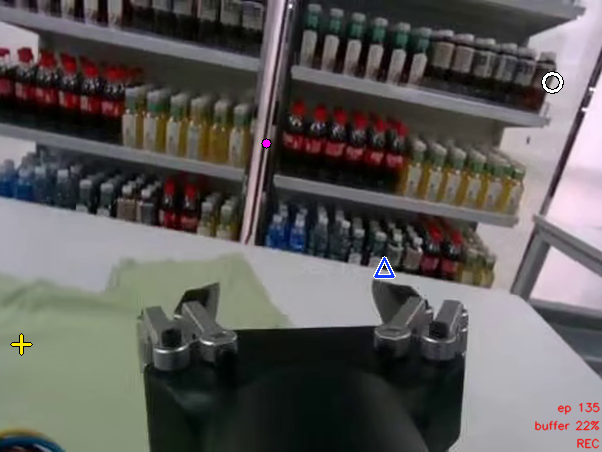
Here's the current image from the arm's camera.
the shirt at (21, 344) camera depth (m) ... 0.35
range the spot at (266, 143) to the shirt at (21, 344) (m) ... 0.99
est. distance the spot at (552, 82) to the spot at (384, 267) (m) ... 0.87
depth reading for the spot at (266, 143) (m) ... 1.26
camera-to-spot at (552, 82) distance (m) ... 1.41
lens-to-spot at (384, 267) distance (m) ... 1.50
